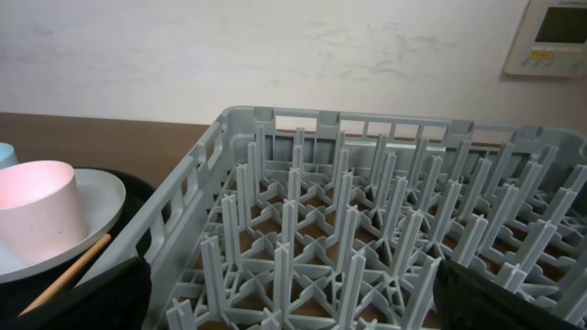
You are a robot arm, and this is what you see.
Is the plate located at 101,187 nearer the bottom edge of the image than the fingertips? nope
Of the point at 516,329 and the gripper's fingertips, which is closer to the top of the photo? the gripper's fingertips
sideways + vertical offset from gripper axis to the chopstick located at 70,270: left by 21.1cm, then down by 13.7cm
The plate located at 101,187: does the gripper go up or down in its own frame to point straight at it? down
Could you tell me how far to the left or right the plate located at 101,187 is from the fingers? left by 25.8cm
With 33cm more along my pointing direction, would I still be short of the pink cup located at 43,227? nope
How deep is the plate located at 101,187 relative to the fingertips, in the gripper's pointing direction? 27.6cm
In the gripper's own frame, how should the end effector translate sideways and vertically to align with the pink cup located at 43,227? left by 23.2cm, then down by 9.7cm
